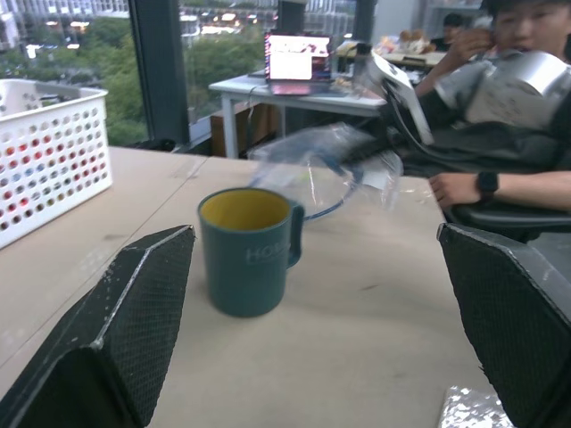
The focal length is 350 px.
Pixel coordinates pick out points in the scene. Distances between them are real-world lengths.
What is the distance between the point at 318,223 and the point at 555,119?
0.841ft

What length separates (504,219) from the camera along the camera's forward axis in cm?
77.3

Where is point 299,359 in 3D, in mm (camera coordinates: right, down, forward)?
(11, 112, 276)

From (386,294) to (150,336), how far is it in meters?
0.30

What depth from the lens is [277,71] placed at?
1.44 meters

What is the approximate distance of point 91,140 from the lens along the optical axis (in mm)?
463

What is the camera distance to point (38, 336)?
287mm

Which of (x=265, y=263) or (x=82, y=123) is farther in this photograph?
(x=82, y=123)

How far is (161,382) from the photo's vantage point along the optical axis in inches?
2.94

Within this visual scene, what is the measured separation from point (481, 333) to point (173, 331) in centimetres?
7.0

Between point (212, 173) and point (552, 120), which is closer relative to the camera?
point (552, 120)

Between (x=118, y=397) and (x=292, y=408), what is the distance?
209mm

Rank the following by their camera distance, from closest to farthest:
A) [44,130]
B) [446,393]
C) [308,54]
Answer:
[446,393]
[44,130]
[308,54]

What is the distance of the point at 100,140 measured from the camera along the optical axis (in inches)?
18.87

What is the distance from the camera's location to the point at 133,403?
0.06 meters

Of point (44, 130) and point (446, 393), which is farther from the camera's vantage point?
point (44, 130)

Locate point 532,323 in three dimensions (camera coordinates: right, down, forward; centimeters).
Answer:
(4.5, 1.9, 6.4)

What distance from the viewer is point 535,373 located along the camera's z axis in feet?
0.21

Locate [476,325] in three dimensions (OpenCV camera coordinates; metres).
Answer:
(0.044, 0.025, 0.081)

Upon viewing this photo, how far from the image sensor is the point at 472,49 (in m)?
0.85

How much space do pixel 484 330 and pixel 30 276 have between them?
1.328ft

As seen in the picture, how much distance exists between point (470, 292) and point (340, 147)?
1.088 ft

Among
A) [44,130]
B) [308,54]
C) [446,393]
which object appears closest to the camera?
[446,393]
